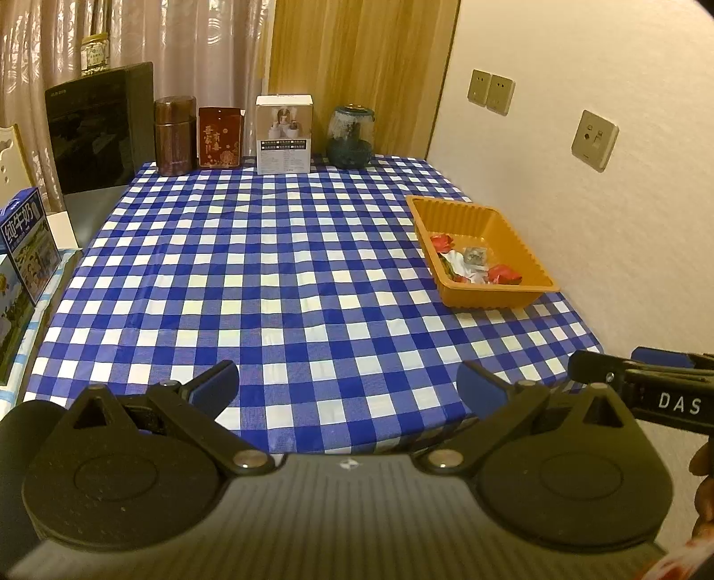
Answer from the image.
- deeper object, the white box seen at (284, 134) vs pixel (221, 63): pixel (221, 63)
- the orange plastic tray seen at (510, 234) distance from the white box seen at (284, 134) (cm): 55
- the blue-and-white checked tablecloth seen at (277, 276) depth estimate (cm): 50
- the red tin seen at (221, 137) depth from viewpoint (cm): 72
